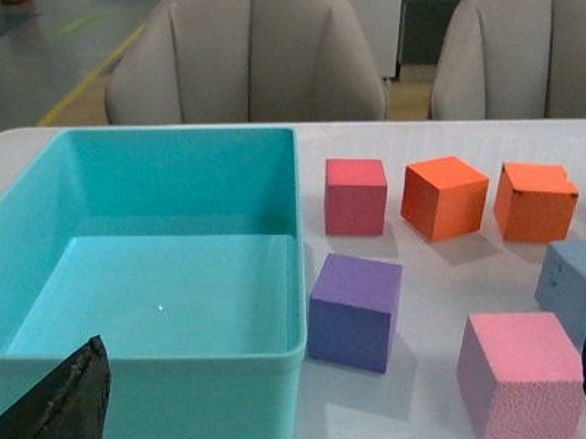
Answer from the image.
Input: What's the depth to the spot at pixel <229, 209>? A rough figure will do.
Output: Relative to the camera, the spot at pixel <229, 209> sits at a depth of 0.61 m.
Input: What depth would a depth sensor at the camera report for the spot at pixel <367, 57>? A rough figure will do.
Output: The camera is separated from the spot at pixel <367, 57> by 0.98 m.
Input: Who's closer to the camera, the spot at pixel <290, 70> or the spot at pixel <461, 417>?
Output: Of the spot at pixel <290, 70> and the spot at pixel <461, 417>, the shallower in depth is the spot at pixel <461, 417>.
Input: What's the camera depth reading for the spot at pixel <95, 284>? A rough figure will do.
Output: The camera sees the spot at pixel <95, 284> at a depth of 0.52 m.
Input: depth from camera for the spot at pixel <338, 257>
A rough figure will do.
Output: From the lens, the spot at pixel <338, 257> is about 0.45 m away.
Input: How far from the camera would you say the spot at pixel <47, 391> is? A rough figure will do.
Output: The spot at pixel <47, 391> lies at roughly 0.08 m from the camera.
